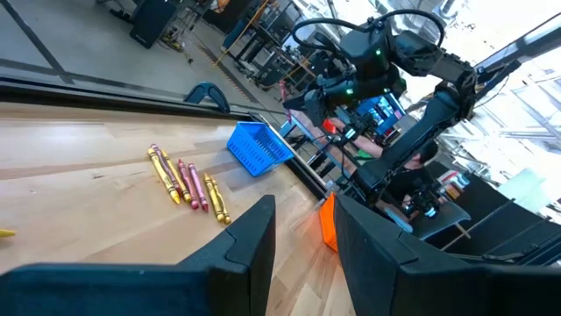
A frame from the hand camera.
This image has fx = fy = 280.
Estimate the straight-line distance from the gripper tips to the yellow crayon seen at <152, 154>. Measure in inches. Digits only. 12.9
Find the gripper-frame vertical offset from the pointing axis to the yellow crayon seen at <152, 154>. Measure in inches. 2.6 down
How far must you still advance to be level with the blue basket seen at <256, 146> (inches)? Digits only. 16.8
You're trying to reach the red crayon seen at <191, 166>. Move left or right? left
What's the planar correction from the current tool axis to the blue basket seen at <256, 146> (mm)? 62 left; 105 down
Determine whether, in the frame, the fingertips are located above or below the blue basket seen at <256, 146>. below
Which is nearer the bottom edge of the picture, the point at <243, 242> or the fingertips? the point at <243, 242>
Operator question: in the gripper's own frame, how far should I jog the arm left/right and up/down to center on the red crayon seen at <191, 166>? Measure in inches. 5.8 left; 3.8 down
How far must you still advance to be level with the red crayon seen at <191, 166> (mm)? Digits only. 297
